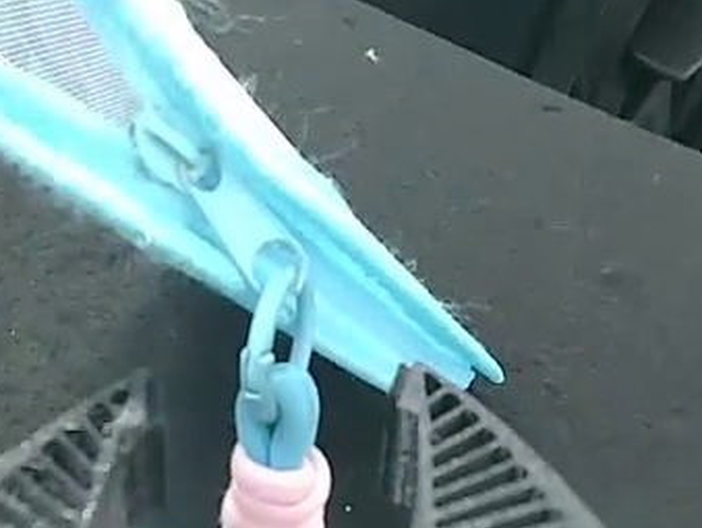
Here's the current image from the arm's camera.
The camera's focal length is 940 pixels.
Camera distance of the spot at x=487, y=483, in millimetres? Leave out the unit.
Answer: 107
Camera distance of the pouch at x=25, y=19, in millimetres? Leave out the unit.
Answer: 184
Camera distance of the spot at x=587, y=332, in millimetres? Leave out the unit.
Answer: 323
